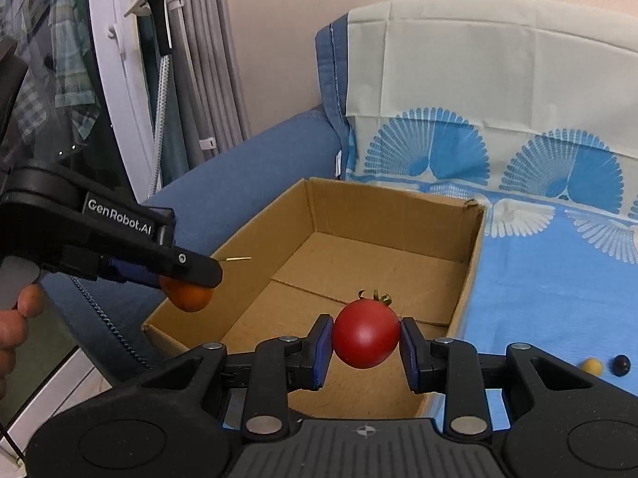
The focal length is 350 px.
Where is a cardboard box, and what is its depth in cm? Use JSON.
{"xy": [330, 240], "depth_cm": 56.1}
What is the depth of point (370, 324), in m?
0.13
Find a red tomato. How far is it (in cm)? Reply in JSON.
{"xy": [366, 332], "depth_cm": 12.6}
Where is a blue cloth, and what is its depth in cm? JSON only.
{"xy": [224, 192], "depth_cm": 48.7}
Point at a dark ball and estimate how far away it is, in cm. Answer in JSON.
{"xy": [621, 366], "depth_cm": 32.4}
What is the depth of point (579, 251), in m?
0.53
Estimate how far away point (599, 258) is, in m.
0.50
